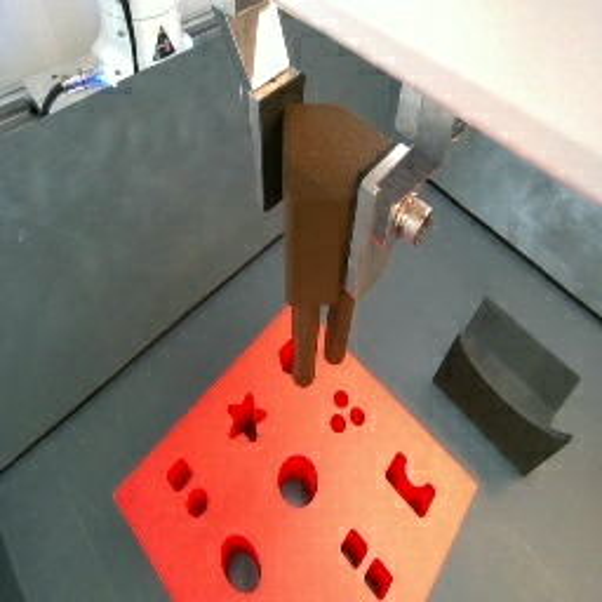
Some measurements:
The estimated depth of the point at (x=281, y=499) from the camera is 31.6 cm.
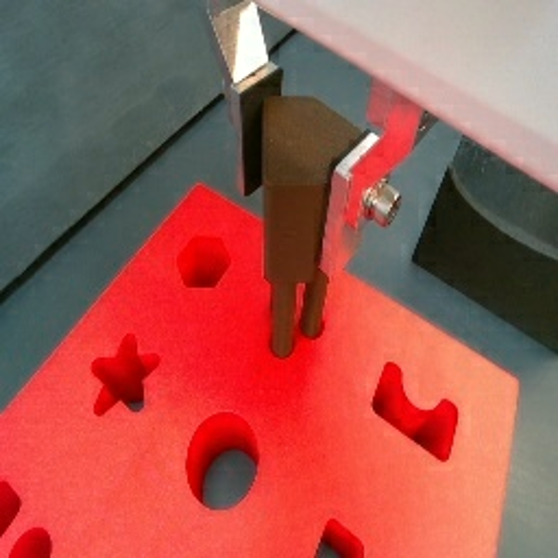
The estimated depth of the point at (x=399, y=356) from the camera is 19.2 cm.
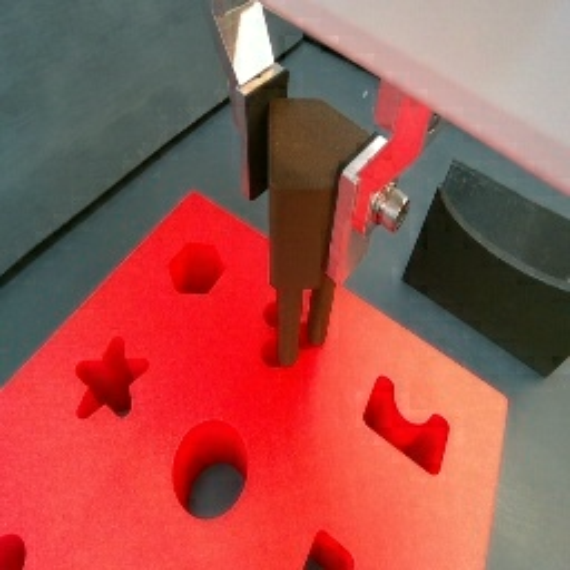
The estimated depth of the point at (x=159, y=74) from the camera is 34.8 cm.
